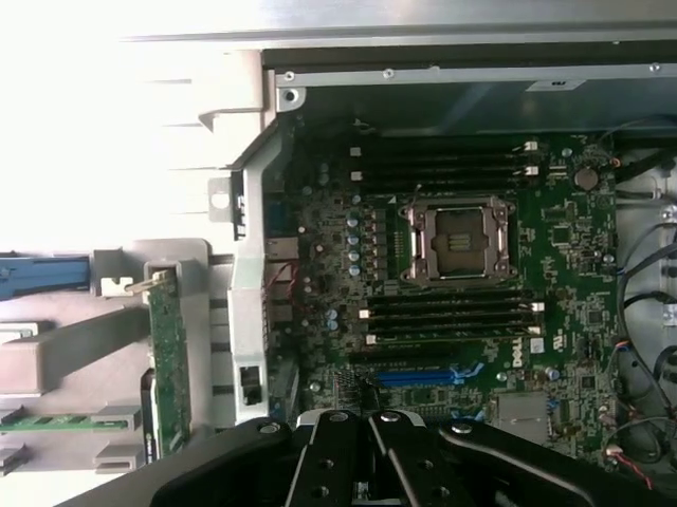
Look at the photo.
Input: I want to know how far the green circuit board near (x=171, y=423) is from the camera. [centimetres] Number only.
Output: 31.8
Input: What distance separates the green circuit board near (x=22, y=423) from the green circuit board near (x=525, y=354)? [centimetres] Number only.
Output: 43.9
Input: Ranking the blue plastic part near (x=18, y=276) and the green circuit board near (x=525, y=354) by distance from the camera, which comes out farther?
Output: green circuit board
